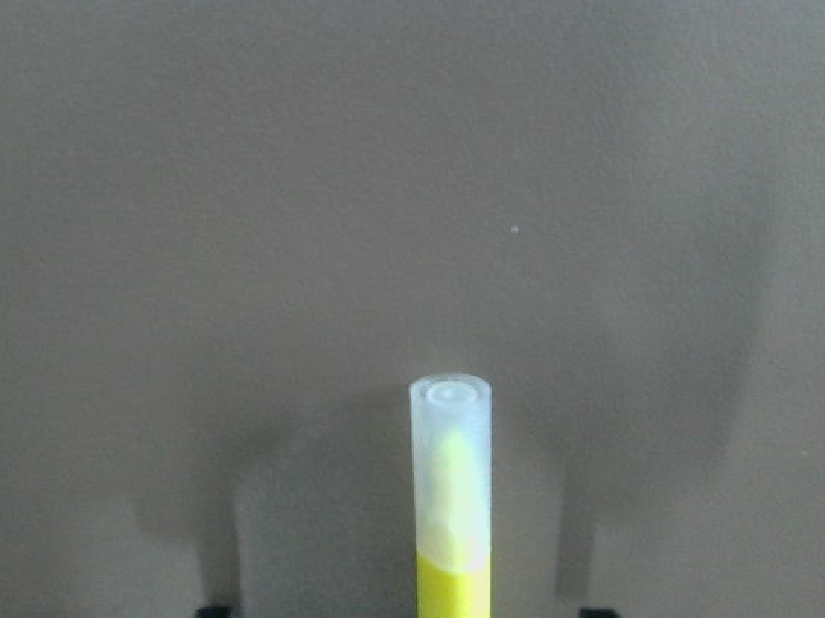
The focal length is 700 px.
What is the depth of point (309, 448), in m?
0.147
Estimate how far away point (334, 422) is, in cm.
14.6
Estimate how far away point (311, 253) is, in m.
0.137
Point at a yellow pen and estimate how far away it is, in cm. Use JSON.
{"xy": [451, 404], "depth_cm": 14.0}
